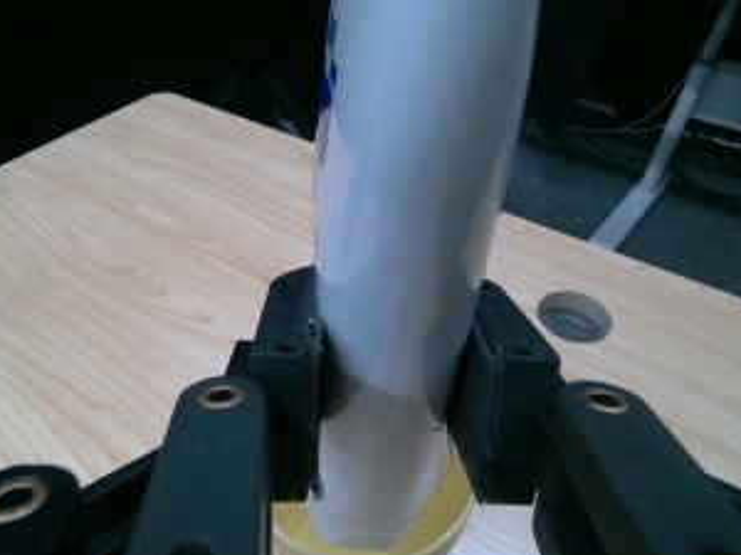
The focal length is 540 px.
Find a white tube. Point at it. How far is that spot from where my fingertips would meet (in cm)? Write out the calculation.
Where the fingertips would meet: at (379, 327), depth ≈ 11.2 cm
White tube: at (428, 67), depth ≈ 5.8 cm
Forward = object depth − fingertip depth = 5.8 − 11.2 = -5.4 cm
Right of the fingertips ≈ 0.1 cm
Down from the fingertips ≈ -3.1 cm
Straight-line distance = √(forward² + right² + down²) = √((-5.4)² + 0.1² + (-3.1)²) = 6.2 cm
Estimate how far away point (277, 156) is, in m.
0.540
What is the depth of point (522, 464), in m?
0.080
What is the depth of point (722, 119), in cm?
130.8
